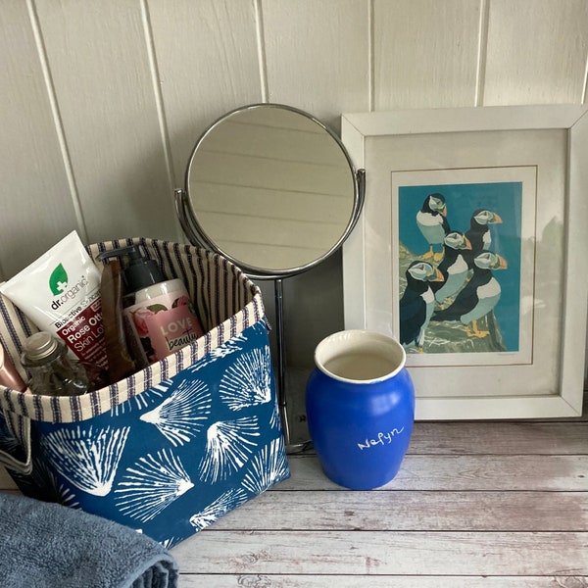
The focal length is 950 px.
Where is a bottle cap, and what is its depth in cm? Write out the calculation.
Position in the image: (135, 268)
Endpoints: (105, 251), (158, 282)
Span in the image = sqrt((158 - 105)**2 + (282 - 251)**2) = 61 px
True span ~ 5.6 cm
Depth = focal length * true span / span in the image = 950 * 5.6 / 61 = 87.2 cm
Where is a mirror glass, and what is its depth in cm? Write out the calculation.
Position in the image: (270, 190)
Endpoints: (202, 135), (339, 243)
Span in the image = sqrt((339 - 202)**2 + (243 - 135)**2) = 174 px
True span ~ 16.3 cm
Depth = focal length * true span / span in the image = 950 * 16.3 / 174 = 89.0 cm
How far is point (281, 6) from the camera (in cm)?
86.0
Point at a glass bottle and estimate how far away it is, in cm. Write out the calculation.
Position in the image: (52, 367)
Endpoints: (25, 340), (78, 394)
Span in the image = sqrt((78 - 25)**2 + (394 - 340)**2) = 76 px
True span ~ 6.3 cm
Depth = focal length * true span / span in the image = 950 * 6.3 / 76 = 78.8 cm
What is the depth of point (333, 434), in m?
0.849
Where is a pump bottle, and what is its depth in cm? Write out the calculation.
Position in the image: (155, 306)
Endpoints: (124, 247), (176, 350)
Span in the image = sqrt((176 - 124)**2 + (350 - 247)**2) = 115 px
True span ~ 10.5 cm
Depth = focal length * true span / span in the image = 950 * 10.5 / 115 = 86.7 cm
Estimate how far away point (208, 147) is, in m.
0.875
